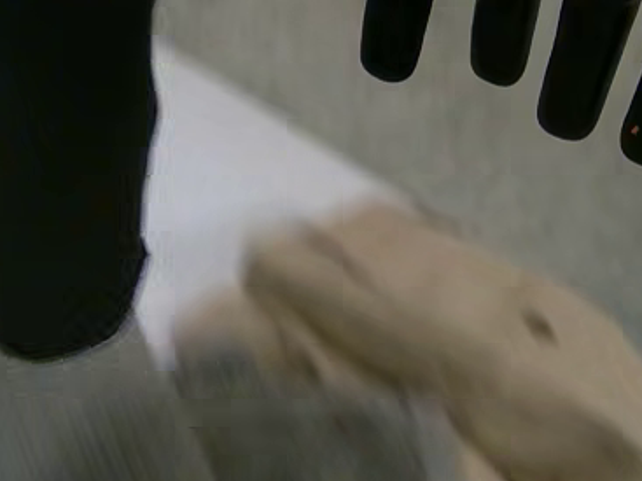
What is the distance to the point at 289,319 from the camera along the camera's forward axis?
287 mm

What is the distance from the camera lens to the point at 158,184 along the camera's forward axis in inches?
16.15

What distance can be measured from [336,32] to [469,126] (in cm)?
14.8

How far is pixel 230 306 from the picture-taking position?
0.303 metres

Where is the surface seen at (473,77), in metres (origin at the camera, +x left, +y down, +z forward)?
(-0.138, -0.147, 0.614)

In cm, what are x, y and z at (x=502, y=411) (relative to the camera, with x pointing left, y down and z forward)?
(-6.9, 6.5, 25.6)

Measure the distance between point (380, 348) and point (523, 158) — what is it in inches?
16.01

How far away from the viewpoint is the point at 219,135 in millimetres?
538

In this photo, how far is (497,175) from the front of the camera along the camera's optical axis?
2.084 feet

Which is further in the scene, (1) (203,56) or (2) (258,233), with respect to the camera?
(1) (203,56)

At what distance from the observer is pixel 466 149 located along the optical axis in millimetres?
635

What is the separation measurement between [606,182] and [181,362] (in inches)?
18.44

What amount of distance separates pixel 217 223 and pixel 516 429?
0.220 metres

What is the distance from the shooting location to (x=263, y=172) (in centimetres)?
51.8

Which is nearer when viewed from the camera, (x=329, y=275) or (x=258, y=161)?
(x=329, y=275)

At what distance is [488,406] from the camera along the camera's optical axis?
0.846 ft

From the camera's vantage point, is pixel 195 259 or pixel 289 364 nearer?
pixel 289 364

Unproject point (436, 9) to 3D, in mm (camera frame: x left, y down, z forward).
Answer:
(-102, -203, 601)

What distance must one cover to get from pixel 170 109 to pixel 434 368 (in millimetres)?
338

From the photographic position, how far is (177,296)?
0.326 m

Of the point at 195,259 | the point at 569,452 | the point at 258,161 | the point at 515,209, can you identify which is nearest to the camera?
the point at 569,452

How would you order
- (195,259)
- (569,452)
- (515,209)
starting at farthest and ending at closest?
(515,209) → (195,259) → (569,452)

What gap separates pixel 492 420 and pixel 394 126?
0.426m
